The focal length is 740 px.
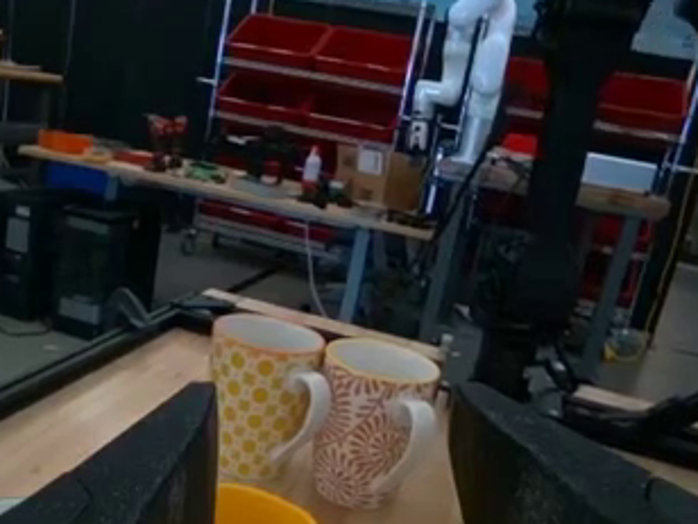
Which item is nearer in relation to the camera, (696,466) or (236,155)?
(696,466)

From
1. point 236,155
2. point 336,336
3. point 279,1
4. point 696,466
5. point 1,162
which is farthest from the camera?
point 279,1

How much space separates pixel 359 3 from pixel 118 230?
96.22 inches

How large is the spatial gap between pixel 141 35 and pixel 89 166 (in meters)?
1.732

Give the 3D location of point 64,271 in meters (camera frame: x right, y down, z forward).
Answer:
(-1.411, 0.043, 3.517)

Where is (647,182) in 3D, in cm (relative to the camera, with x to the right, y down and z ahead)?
(114.3, -30.4, 296.8)

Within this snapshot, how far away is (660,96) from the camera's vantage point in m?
3.718

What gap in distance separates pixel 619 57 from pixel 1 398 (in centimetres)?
61.9

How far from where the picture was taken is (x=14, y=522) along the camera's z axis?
0.202 feet

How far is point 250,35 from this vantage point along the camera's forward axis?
494.2 centimetres

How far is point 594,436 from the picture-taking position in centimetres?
77.9

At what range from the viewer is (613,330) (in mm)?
3590

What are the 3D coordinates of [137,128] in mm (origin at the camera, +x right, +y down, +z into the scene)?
(-1442, -905, 4896)

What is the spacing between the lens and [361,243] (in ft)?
11.472

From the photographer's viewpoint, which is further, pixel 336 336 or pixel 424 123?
pixel 424 123

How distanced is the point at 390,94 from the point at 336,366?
4630 mm

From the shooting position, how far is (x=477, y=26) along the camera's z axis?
9.929 ft

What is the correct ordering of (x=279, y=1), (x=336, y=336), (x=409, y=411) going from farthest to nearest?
(x=279, y=1) → (x=336, y=336) → (x=409, y=411)

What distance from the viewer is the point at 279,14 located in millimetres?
4999

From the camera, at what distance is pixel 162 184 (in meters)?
3.416

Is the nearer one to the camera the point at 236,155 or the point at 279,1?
the point at 236,155

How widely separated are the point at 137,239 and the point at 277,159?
80.9 cm

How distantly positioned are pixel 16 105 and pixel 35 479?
4813mm
